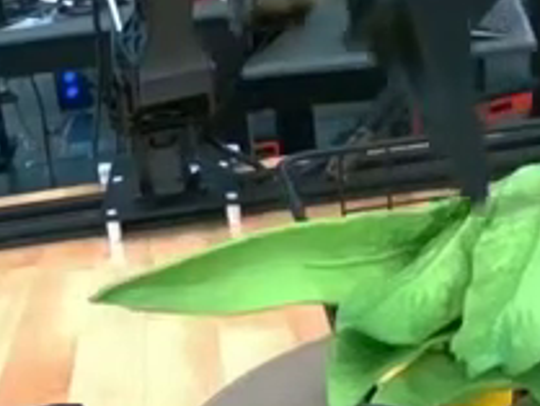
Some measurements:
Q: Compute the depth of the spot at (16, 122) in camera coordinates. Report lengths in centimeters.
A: about 322.0 centimeters
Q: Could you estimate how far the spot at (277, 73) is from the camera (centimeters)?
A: about 114.4 centimeters
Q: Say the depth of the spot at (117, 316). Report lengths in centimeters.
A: about 58.6 centimeters
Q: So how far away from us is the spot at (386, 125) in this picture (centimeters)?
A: about 80.2 centimeters
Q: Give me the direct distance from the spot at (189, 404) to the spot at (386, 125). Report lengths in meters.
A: about 0.413 meters
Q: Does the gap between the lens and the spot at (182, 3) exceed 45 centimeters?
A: yes
